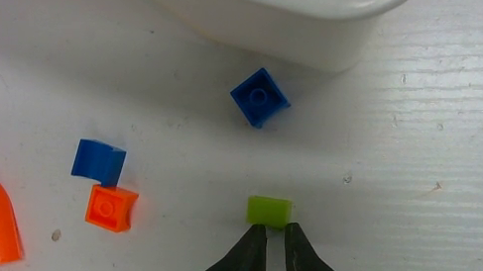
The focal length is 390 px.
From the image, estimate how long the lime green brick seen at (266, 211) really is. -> around 1.7 cm
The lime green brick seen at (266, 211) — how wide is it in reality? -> around 1.1 cm
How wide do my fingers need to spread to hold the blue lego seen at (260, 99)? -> around 1.6 cm
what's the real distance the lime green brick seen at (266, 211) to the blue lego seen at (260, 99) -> around 4.3 cm
